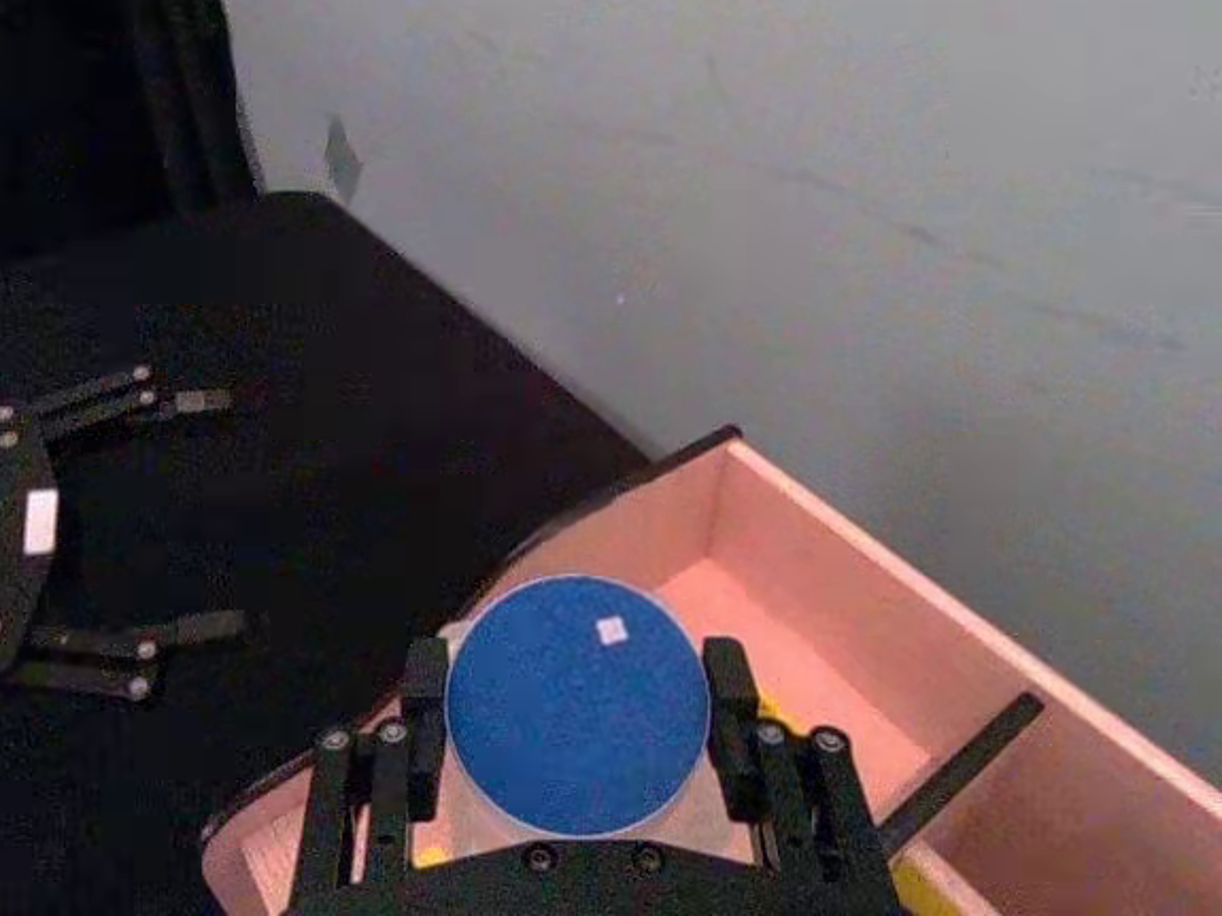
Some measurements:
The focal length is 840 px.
**What gripper opening do I need for the blue lid?**
1.8 in.

